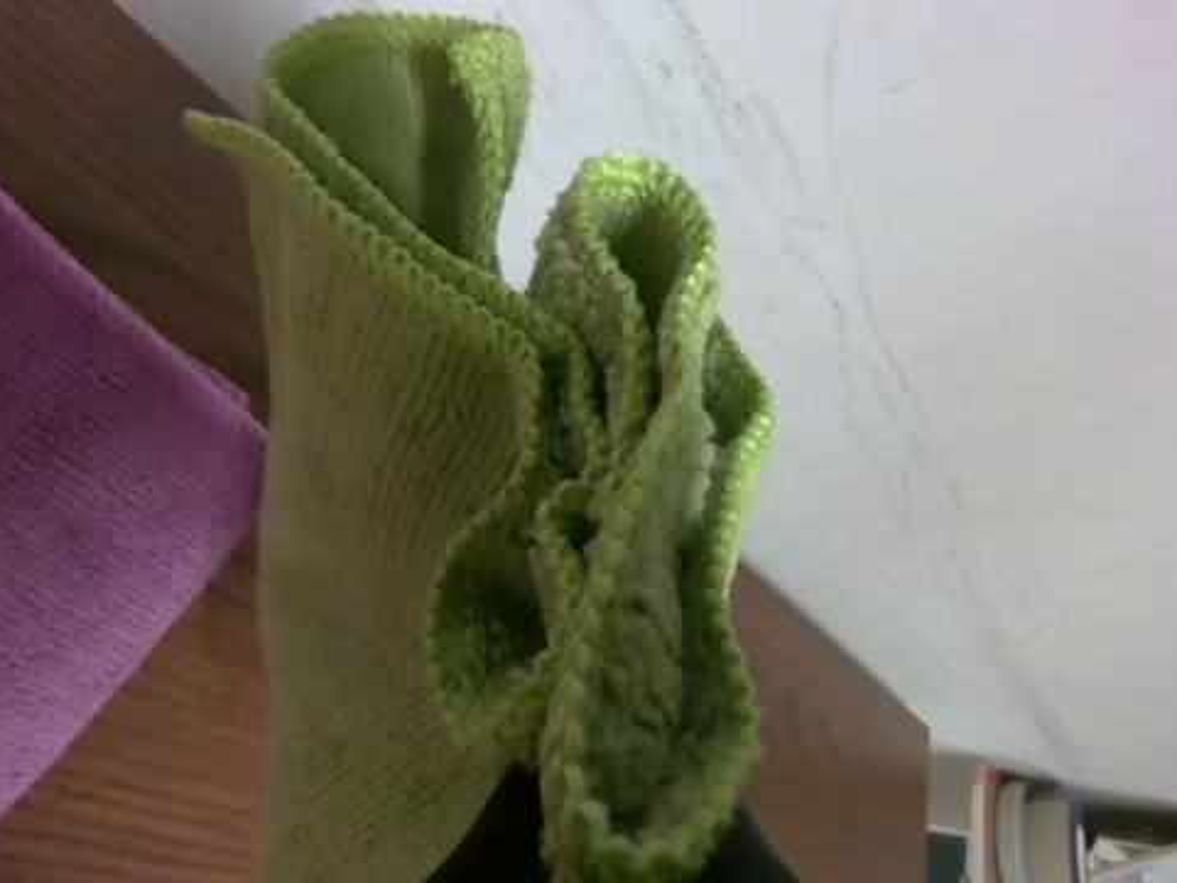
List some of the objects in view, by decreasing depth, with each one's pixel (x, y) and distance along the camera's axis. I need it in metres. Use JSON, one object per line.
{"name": "book", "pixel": [984, 793], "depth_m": 1.256}
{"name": "book", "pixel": [1011, 849], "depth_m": 1.239}

